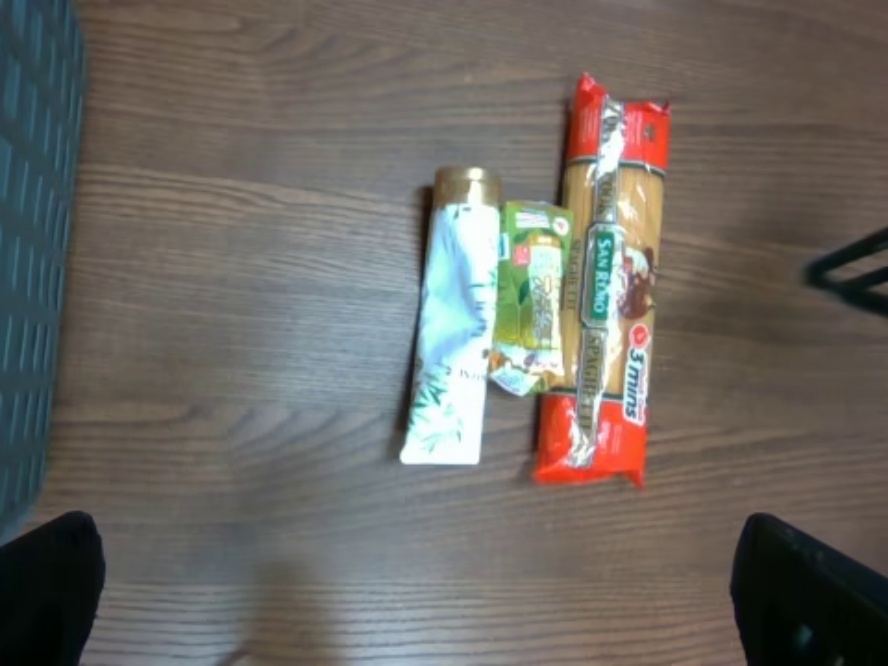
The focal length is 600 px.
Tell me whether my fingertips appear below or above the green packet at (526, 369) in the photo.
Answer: below
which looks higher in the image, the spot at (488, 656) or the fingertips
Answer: the fingertips
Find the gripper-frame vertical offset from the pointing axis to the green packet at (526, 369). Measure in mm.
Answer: down by 134 mm
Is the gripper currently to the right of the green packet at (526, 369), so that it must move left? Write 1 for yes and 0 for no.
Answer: 0
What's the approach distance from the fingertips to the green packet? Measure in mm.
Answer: ~296 mm
